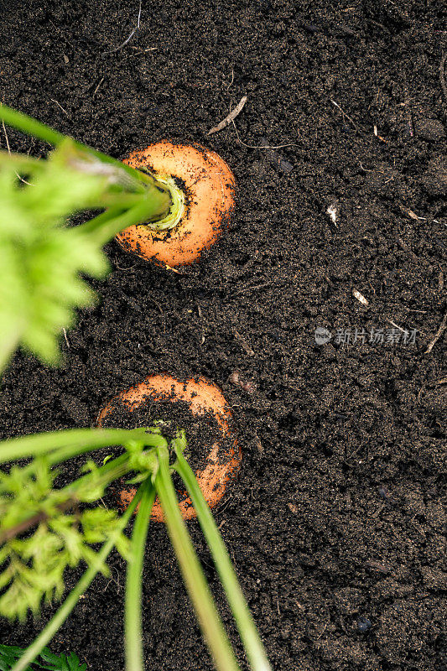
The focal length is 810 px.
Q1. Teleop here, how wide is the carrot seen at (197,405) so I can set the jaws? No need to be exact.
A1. 4 centimeters

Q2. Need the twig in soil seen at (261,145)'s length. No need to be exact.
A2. 2 centimeters

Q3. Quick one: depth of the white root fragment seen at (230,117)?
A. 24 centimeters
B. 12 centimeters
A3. A.

